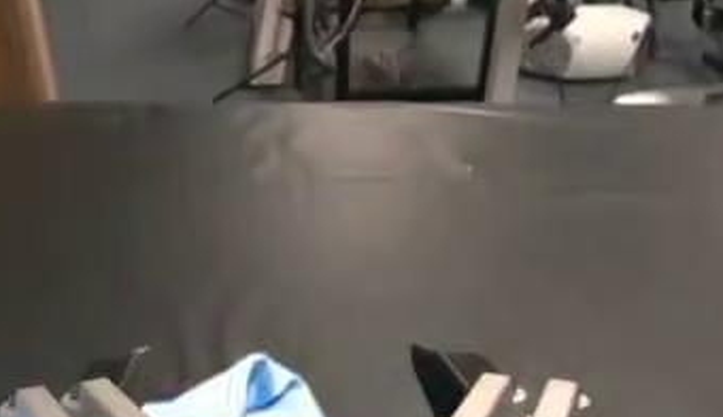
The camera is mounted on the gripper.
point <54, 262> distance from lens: 39 cm.
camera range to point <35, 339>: 33 cm.
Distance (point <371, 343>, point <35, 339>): 17 cm.
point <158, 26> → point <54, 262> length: 315 cm.
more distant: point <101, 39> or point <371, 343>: Point <101, 39>.
